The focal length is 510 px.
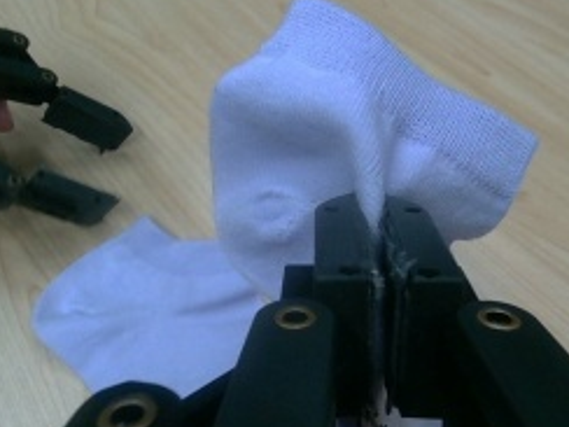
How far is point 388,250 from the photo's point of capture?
89 mm

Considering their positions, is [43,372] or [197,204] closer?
[43,372]

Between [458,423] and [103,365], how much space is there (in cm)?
18.6

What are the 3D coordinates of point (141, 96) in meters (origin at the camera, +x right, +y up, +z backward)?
(-0.087, 0.071, -0.315)

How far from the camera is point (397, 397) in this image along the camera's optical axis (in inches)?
3.10

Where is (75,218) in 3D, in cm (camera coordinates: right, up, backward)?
(-10.0, -0.2, -25.0)

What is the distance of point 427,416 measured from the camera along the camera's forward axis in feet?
0.26

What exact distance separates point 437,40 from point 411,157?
258 millimetres

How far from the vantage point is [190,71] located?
1.068 ft

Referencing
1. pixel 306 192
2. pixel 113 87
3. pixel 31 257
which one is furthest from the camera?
pixel 113 87

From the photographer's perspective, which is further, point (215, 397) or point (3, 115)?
point (3, 115)

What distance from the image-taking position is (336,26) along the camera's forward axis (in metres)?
0.10

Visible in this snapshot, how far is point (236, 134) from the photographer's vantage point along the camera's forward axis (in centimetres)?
11.0

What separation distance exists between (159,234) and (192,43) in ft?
0.50

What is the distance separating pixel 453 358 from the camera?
7.0 cm

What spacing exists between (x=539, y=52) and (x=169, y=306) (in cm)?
28.2

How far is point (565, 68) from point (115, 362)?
0.31 metres

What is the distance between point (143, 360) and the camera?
0.729 ft

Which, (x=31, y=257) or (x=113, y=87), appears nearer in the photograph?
(x=31, y=257)

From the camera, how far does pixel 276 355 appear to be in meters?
0.06

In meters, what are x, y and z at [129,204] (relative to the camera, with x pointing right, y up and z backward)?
(-0.081, 0.005, -0.272)

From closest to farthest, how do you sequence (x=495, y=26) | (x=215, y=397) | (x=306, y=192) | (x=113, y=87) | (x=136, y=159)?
(x=215, y=397) → (x=306, y=192) → (x=136, y=159) → (x=113, y=87) → (x=495, y=26)

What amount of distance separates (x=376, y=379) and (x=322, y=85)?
55 mm
